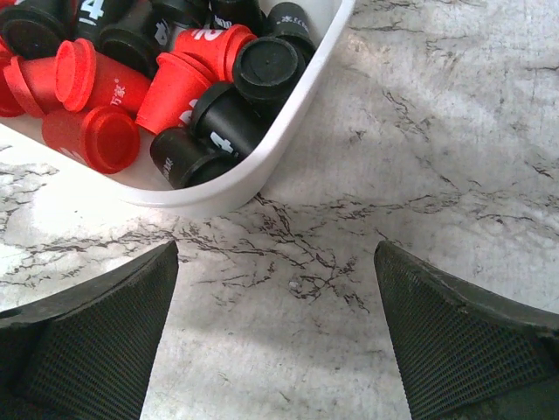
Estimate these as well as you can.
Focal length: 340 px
From where the picture was taken, the capsules @ <188, 83> are about 18 cm away.
The estimated distance from point <298, 150> to the capsules @ <188, 83> is 7 cm.
Looking through the camera, point <87, 231> is about 19 cm away.
Point <474, 277> is at a depth of 18 cm.
The Euclidean distance from point <207, 291> to point <474, 277> measures 14 cm.
Seen from the camera, point <207, 291> lies at a depth of 18 cm.
The camera's distance to point <298, 150> comes out to 20 cm.
